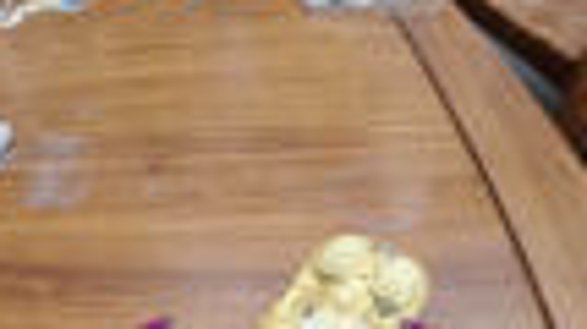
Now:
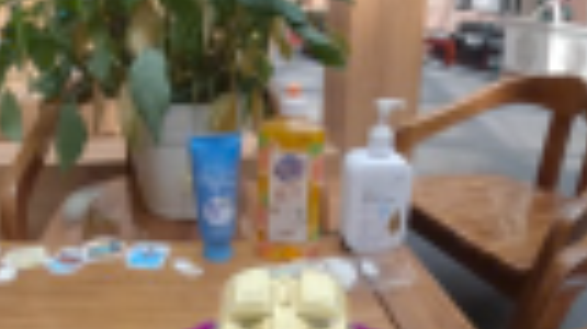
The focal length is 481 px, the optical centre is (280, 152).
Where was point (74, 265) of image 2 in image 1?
[82, 4]
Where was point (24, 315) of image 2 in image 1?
[21, 46]
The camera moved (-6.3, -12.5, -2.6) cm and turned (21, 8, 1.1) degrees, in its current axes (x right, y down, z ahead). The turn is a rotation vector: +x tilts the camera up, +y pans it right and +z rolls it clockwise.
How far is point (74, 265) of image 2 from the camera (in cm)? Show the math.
Match in image 1: (82, 4)
Lens distortion: too large to triangulate
Depth ≈ 56.1 cm
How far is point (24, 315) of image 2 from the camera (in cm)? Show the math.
Match in image 1: (21, 46)
Lens distortion: too large to triangulate
Depth ≈ 45.1 cm
